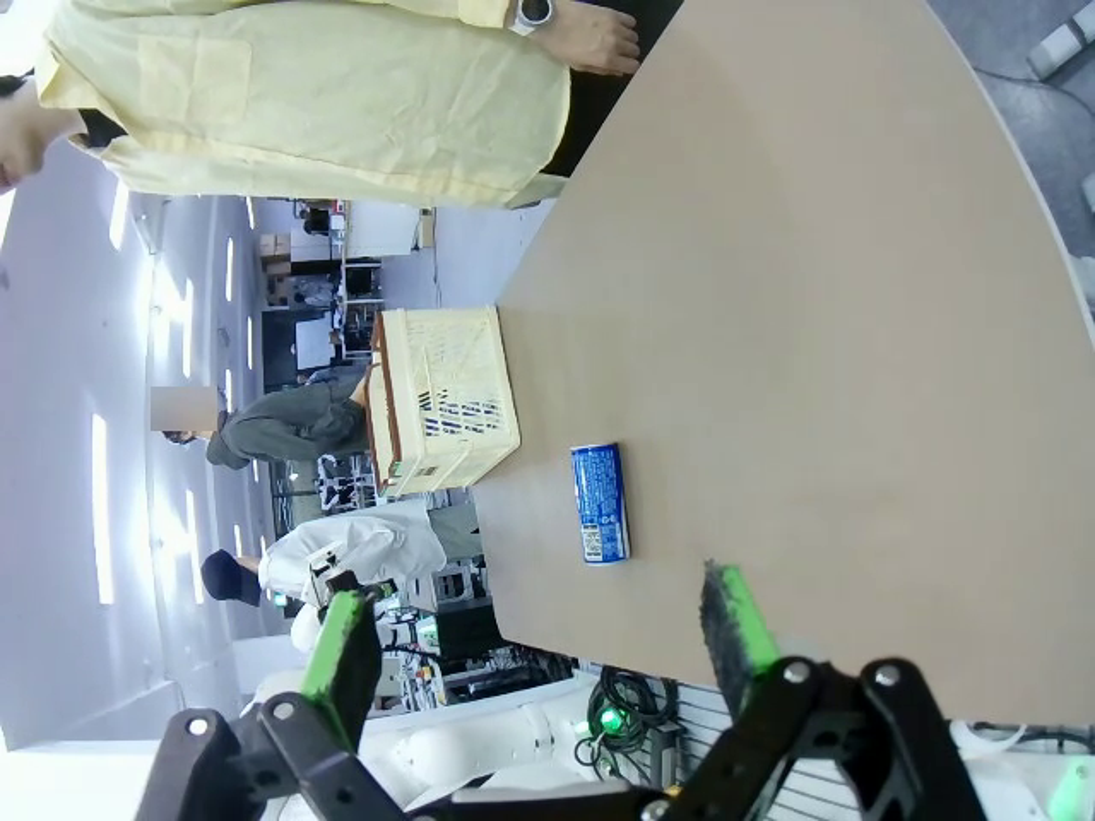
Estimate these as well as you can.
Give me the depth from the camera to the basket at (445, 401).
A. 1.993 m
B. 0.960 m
B. 0.960 m

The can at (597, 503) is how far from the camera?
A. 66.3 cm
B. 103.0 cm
A. 66.3 cm

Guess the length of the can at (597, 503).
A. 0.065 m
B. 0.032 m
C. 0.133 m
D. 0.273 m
C. 0.133 m

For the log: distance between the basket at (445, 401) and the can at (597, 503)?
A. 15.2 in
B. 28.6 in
A. 15.2 in

